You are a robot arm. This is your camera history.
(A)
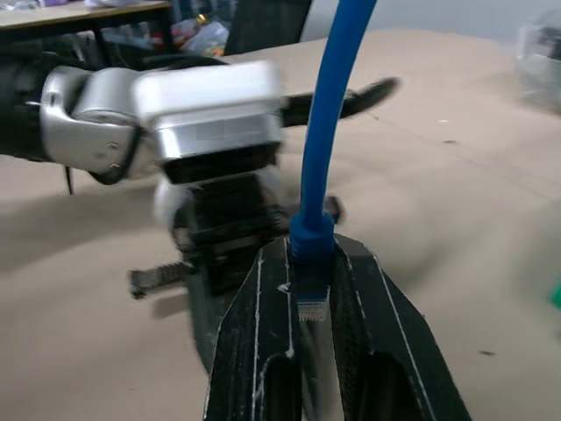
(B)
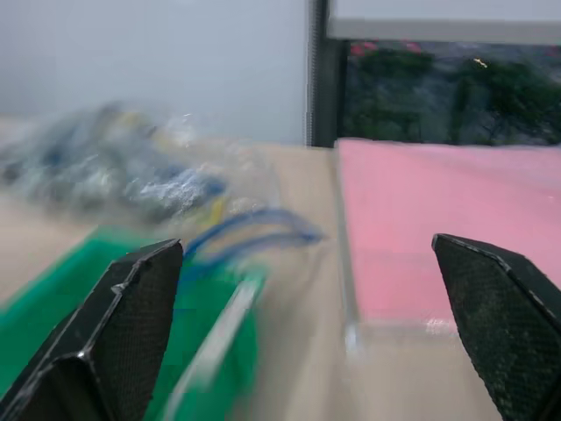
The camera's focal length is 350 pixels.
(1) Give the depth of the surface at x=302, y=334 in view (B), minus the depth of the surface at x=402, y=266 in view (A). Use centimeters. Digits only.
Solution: 6
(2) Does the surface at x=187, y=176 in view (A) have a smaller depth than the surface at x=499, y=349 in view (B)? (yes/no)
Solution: no
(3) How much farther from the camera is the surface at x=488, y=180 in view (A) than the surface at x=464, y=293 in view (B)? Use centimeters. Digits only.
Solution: 17
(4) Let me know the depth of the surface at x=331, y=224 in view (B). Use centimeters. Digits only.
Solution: 34
